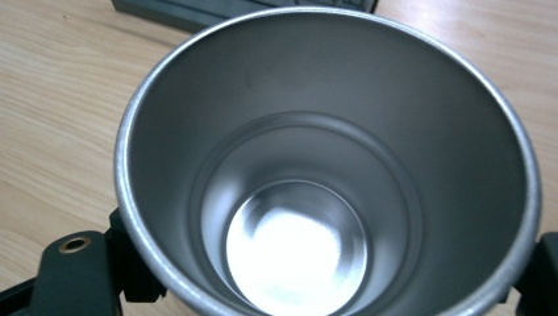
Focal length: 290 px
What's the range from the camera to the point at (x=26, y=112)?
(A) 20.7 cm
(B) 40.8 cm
A
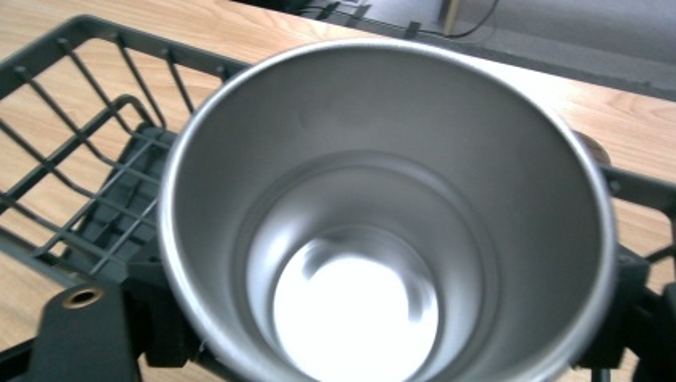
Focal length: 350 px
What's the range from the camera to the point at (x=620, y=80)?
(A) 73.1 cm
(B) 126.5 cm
B
